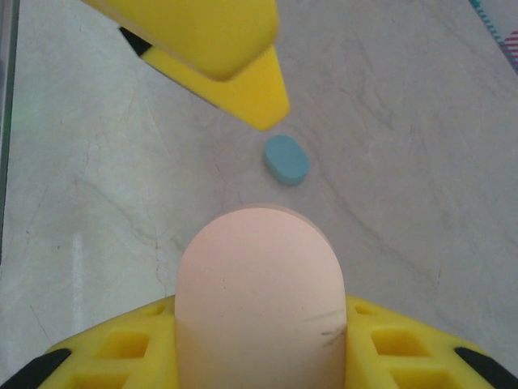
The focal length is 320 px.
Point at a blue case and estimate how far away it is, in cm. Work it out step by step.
Pixel: (286, 159)
Edge pixels: (268, 140), (303, 180)
Span in pixels = sqrt((303 - 268)^2 + (180 - 140)^2) = 53 px
Actual span: about 6.0 cm
Depth = focal length * actual span / span in pixels = 320 * 6.0 / 53 = 36.2 cm
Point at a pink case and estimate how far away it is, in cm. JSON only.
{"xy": [259, 301], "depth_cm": 7.1}
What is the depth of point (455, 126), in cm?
43.1
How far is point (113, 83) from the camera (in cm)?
40.7
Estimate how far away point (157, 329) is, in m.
0.071
